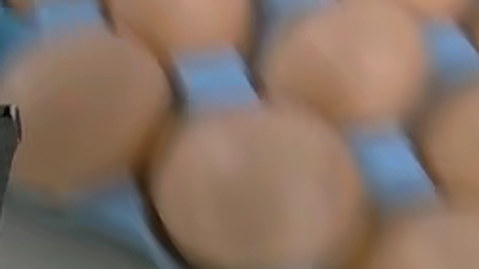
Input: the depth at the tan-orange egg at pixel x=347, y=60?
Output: around 20.9 cm
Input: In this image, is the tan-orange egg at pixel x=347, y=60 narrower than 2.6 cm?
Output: nope
